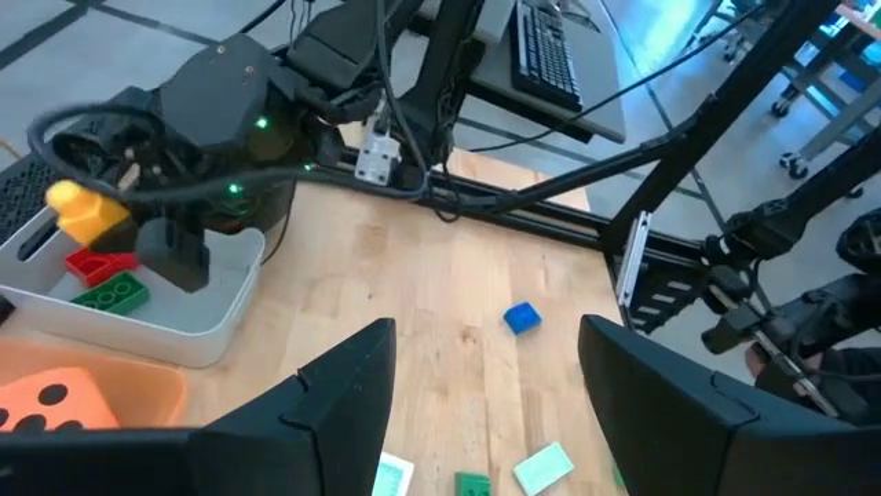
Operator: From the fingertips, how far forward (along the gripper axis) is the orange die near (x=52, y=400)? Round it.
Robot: about 6 in
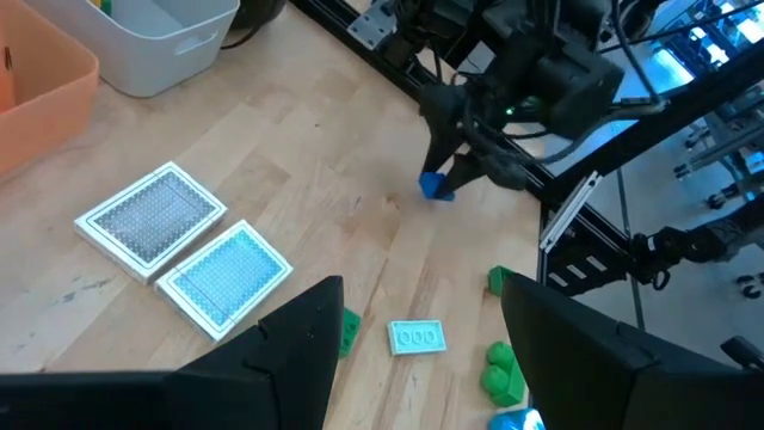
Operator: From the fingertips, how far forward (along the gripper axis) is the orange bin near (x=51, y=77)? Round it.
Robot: about 9 in
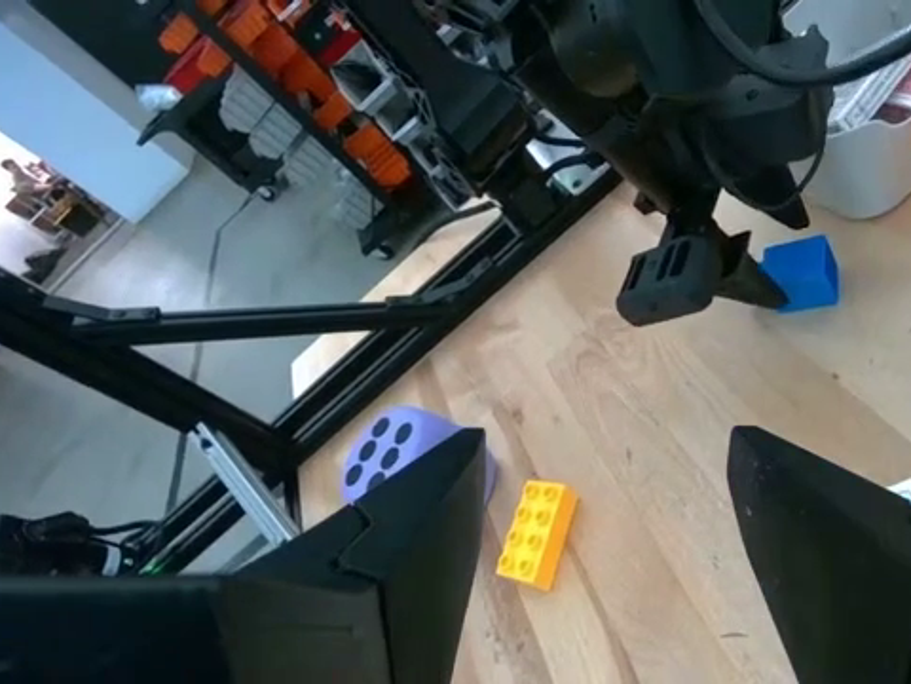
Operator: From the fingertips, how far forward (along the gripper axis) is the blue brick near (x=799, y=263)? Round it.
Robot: about 11 in
